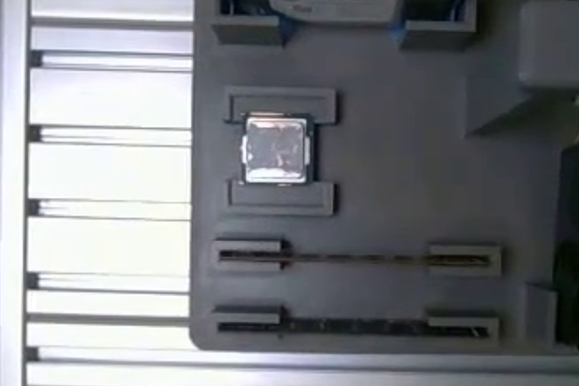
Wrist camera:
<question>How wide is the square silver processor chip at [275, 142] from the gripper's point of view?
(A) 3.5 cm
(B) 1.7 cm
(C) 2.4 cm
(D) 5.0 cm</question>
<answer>A</answer>
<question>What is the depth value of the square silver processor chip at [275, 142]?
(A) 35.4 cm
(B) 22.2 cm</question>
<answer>A</answer>
